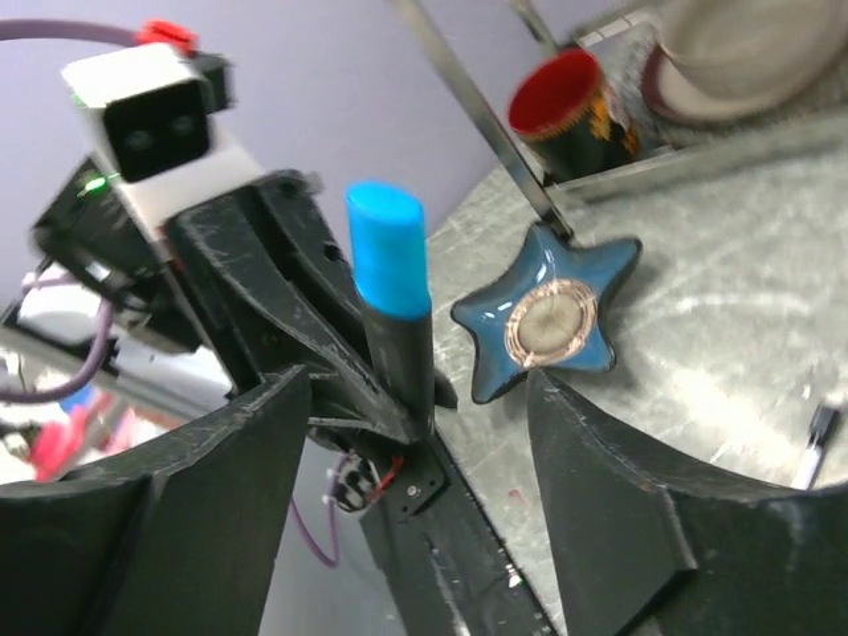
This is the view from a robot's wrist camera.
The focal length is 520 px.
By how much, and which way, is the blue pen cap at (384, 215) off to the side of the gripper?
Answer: left 0.7 cm
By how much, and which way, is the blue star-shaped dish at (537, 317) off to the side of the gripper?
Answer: right 11.3 cm
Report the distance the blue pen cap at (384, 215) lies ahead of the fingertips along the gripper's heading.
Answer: 2.4 cm
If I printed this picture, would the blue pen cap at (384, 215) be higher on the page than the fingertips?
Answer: yes
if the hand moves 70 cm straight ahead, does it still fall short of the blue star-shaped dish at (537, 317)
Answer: no
